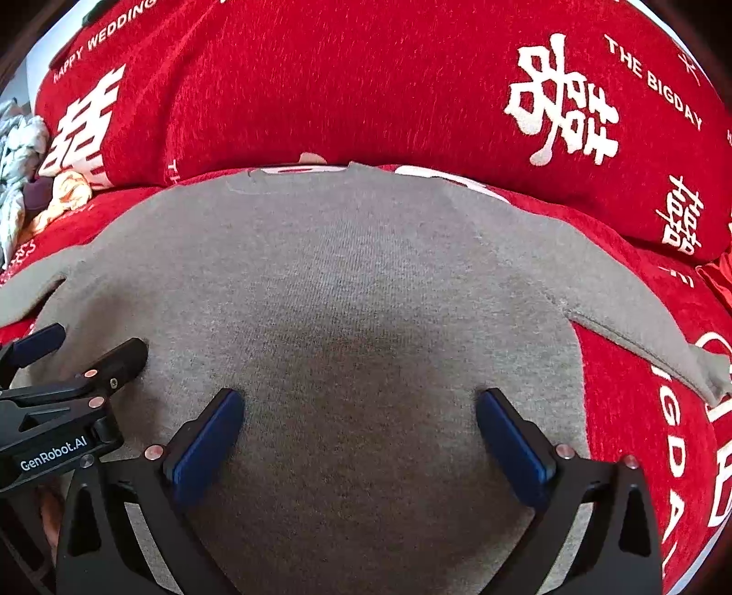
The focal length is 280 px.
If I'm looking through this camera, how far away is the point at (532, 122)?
Its depth is about 23.2 cm.
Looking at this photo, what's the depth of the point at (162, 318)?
Roughly 13.6 cm from the viewpoint.
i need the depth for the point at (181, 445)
6.6 cm.
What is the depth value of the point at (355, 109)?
Roughly 26.9 cm.
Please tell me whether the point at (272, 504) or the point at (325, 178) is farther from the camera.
Looks like the point at (325, 178).
